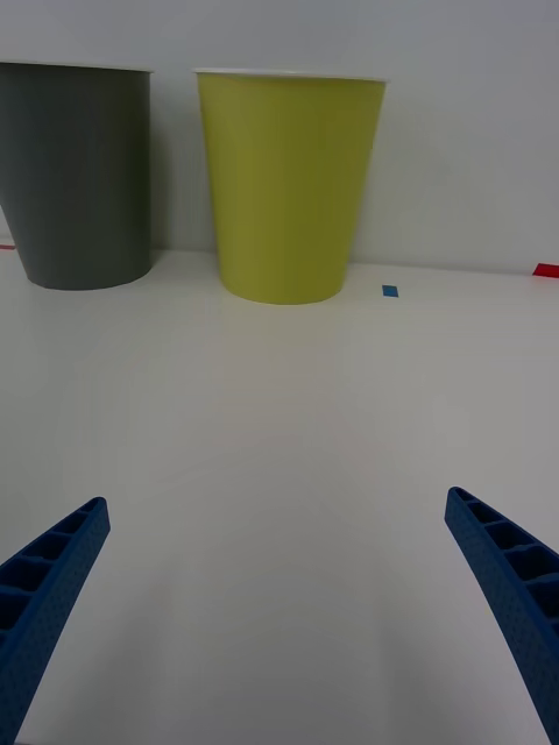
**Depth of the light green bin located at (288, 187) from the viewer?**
18.3 in.

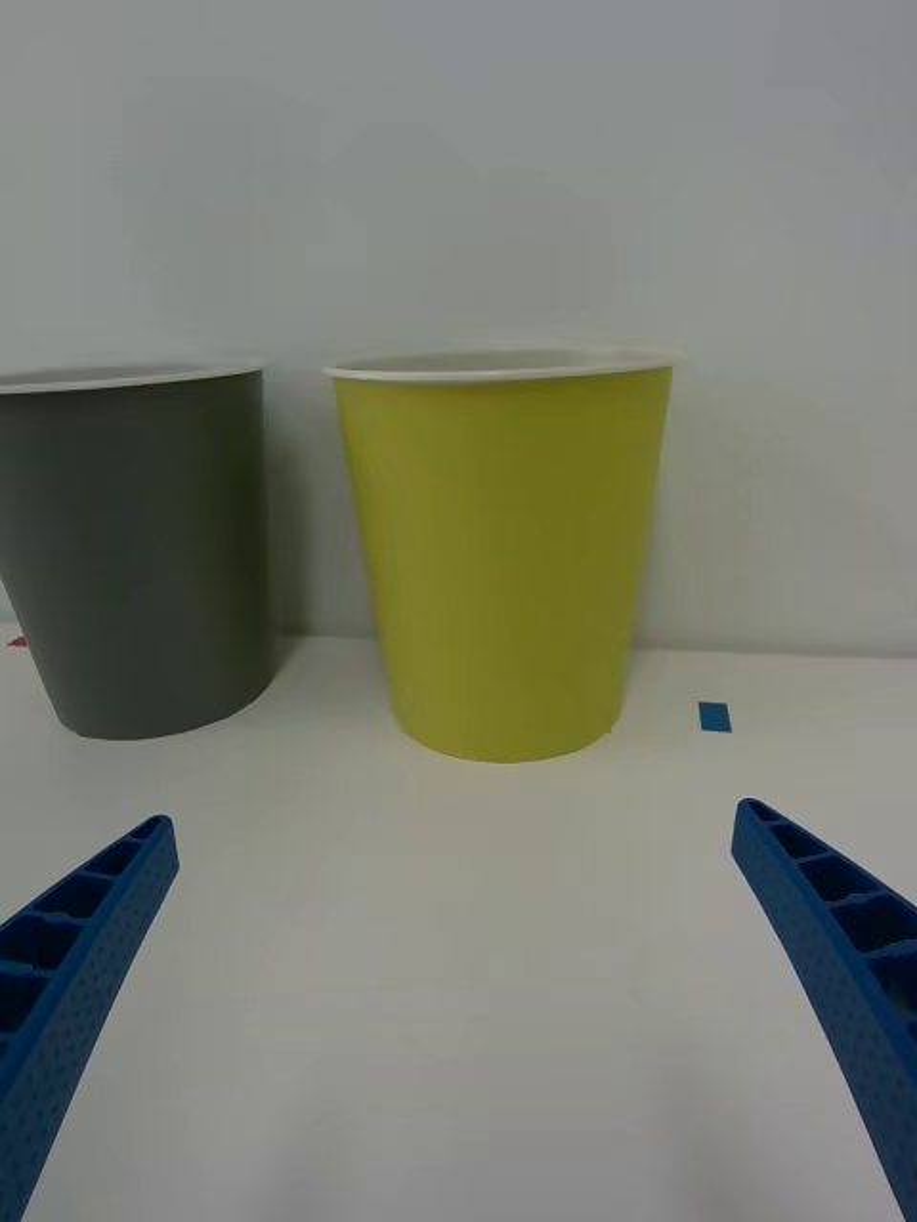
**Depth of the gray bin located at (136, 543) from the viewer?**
17.7 in.

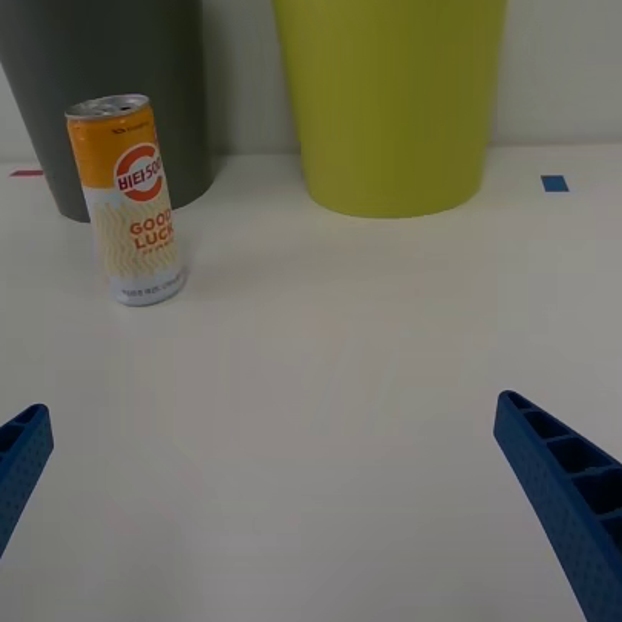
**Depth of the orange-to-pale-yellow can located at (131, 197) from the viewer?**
14.7 in.

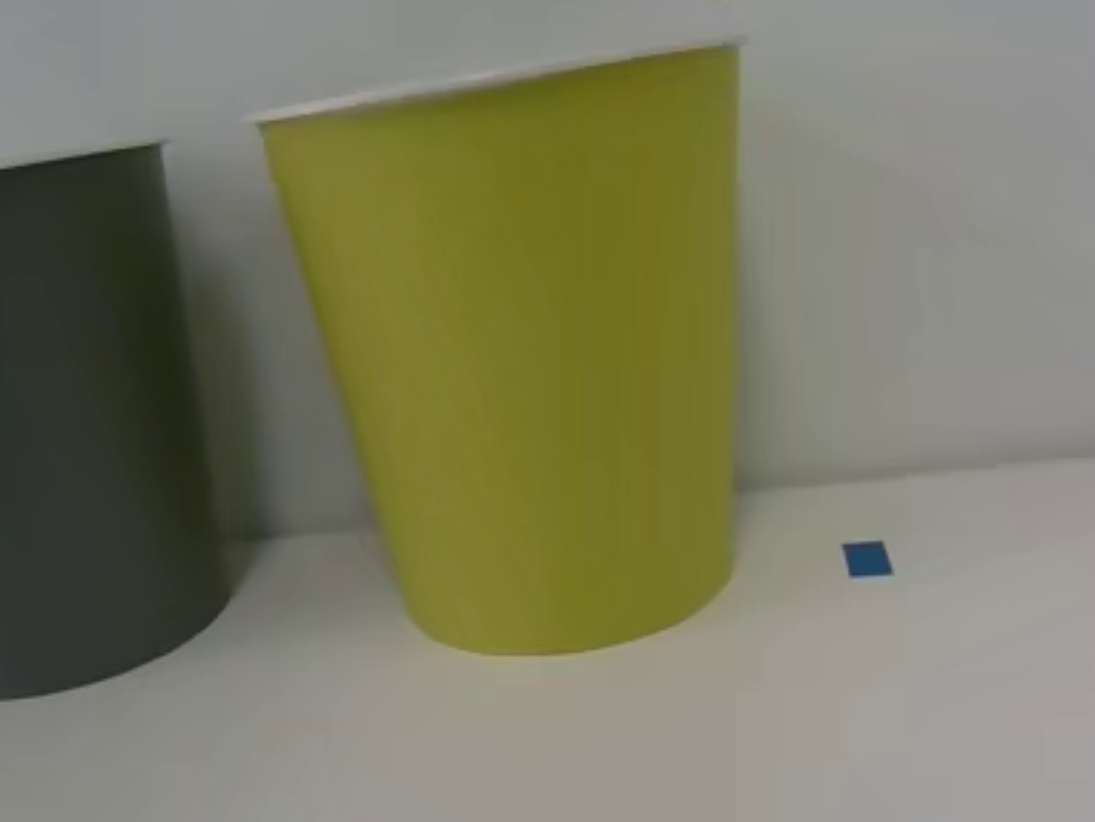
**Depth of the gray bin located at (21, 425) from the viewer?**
18.8 in.

